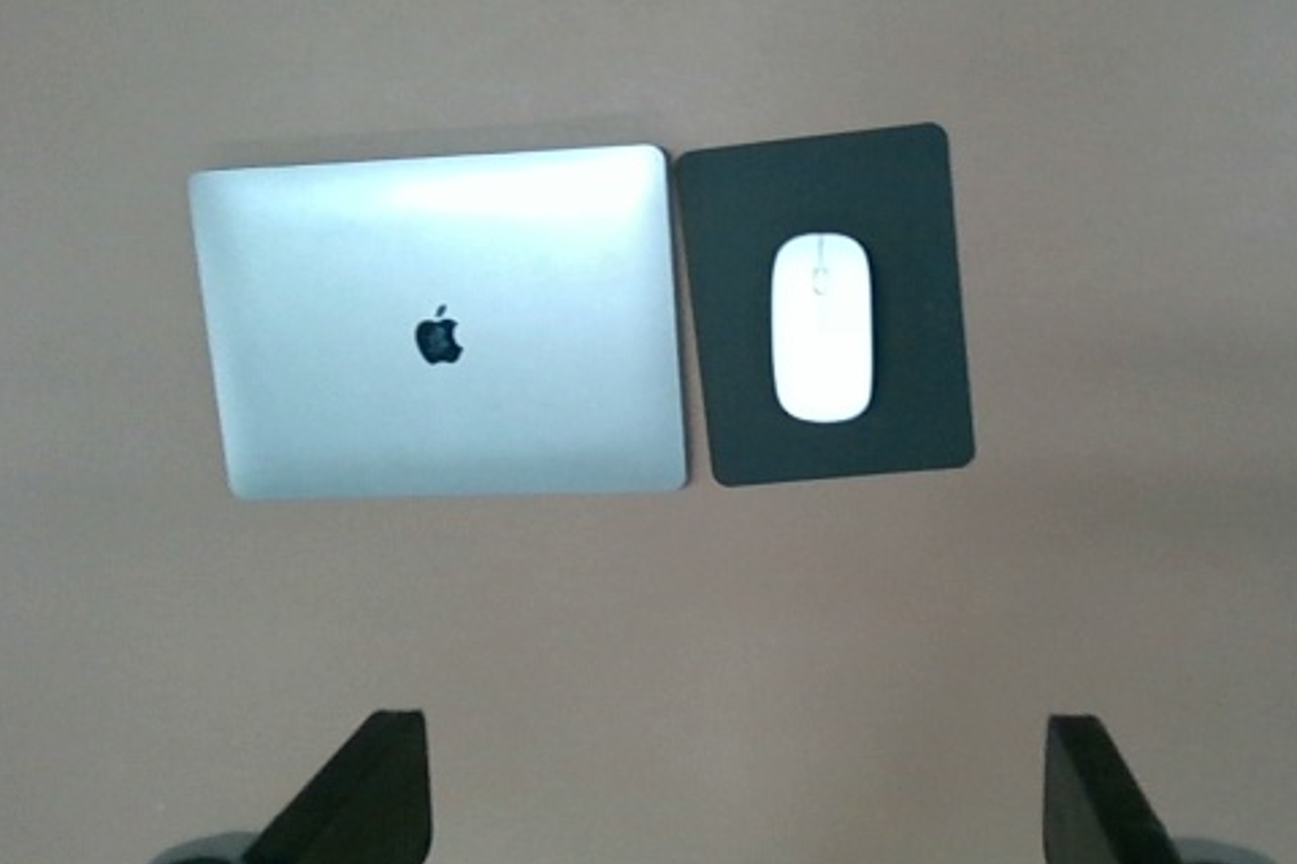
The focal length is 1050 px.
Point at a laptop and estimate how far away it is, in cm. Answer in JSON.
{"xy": [442, 326], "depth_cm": 65.1}
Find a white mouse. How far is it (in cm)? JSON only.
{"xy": [821, 280], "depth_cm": 61.3}
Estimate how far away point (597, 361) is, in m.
0.646
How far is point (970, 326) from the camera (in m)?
0.634
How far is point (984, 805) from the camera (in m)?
0.683
